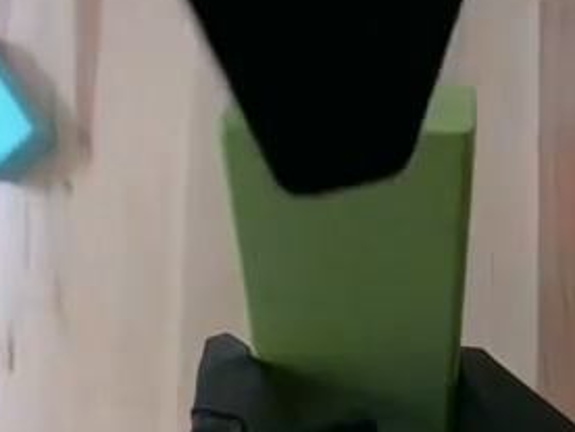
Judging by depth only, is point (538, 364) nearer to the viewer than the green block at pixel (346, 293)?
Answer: No
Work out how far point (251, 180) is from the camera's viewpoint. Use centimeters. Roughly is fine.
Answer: 8cm
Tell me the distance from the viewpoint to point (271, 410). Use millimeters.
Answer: 76mm
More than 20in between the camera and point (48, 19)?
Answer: No
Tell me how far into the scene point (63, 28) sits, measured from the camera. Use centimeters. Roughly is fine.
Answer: 30cm
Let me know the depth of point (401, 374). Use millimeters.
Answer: 88mm
